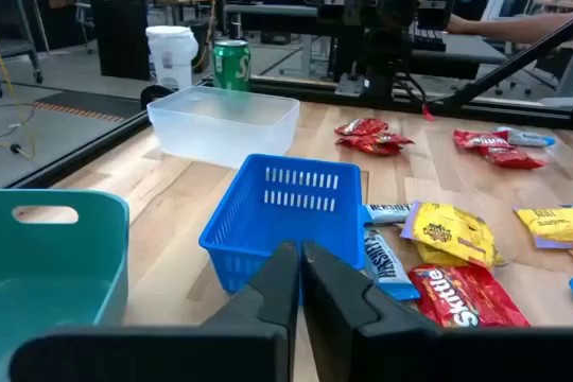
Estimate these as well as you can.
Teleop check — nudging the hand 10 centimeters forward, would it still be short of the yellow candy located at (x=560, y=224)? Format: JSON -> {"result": true}
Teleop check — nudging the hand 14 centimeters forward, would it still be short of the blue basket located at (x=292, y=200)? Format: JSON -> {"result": true}
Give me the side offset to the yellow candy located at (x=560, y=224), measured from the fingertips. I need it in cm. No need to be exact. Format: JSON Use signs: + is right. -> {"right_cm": 27}
